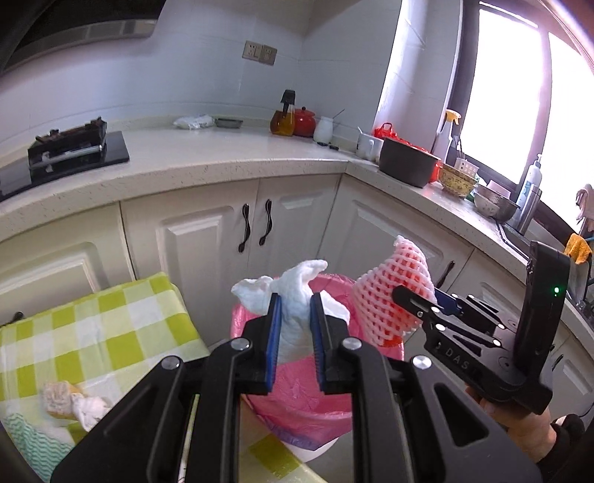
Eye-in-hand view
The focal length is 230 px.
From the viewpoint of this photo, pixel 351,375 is 0.064 m away.
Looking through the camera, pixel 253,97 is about 0.893 m away.
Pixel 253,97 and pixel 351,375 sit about 1.124 m from each other.
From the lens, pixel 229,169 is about 0.384 m away.
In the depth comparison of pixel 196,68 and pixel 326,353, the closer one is pixel 326,353.
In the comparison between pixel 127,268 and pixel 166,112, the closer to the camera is pixel 127,268.
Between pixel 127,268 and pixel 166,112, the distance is 0.669 m.
